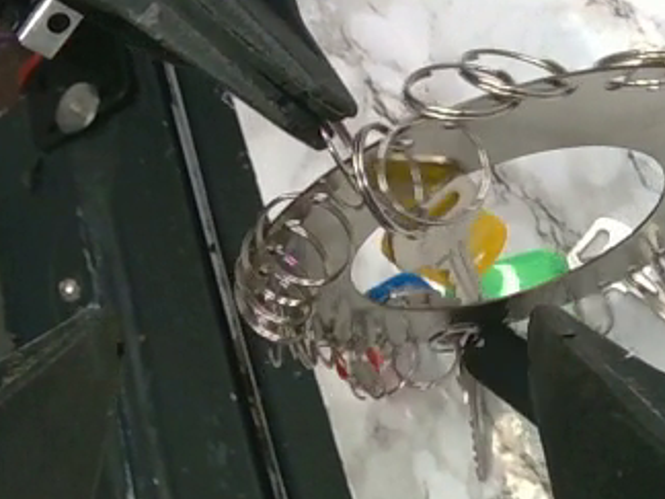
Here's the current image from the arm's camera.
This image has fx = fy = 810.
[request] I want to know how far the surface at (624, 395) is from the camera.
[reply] 98 mm.
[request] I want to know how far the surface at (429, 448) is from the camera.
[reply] 297 mm.
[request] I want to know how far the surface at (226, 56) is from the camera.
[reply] 143 mm.
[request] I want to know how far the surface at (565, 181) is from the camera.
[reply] 298 mm.
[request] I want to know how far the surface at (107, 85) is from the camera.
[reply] 430 mm.
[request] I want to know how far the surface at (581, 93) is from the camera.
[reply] 153 mm.
